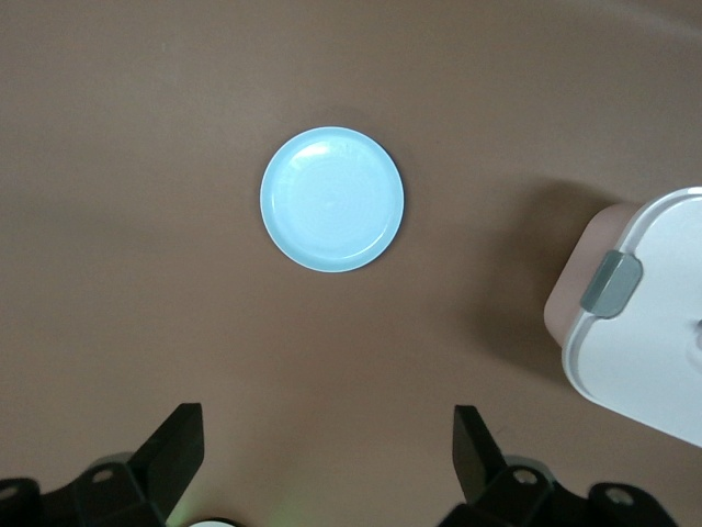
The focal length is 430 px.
<question>Length of the straight line joining pixel (674, 485) and pixel (484, 312) in inches?</question>
<answer>~15.5 in.</answer>
<question>Quick one: depth of pixel (307, 46) in inches?</question>
<answer>~20.7 in.</answer>
<question>Please determine how far apart pixel (540, 171) and pixel (630, 182) are. Report lengths in inches.</question>
<answer>~4.5 in.</answer>
<question>Is pixel (660, 408) less than 30 in from the camera?</question>
<answer>Yes.</answer>
<question>How far does pixel (540, 171) lie from the point of view of this shot in inches?</question>
<answer>~21.3 in.</answer>
<question>depth from camera for pixel (630, 182)
Report lengths in inches.</question>
<answer>~21.1 in.</answer>
<question>Please report the distance between the lens and pixel (674, 485). Report lengths in inches.</question>
<answer>~24.5 in.</answer>
<question>From this vantage point, how far off is pixel (484, 312) in inches?</question>
<answer>~23.0 in.</answer>
